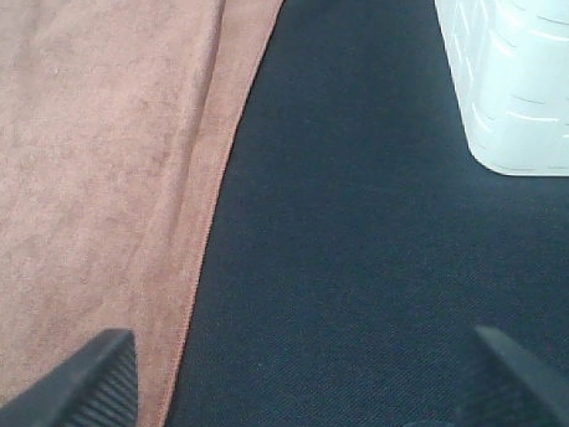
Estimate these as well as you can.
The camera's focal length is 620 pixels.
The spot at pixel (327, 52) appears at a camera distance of 60.1 cm.
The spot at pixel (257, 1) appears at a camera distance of 65.1 cm.
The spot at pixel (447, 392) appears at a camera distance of 38.3 cm.
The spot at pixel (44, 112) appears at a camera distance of 54.7 cm.
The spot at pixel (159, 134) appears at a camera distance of 52.6 cm.
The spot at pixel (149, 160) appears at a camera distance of 50.8 cm.
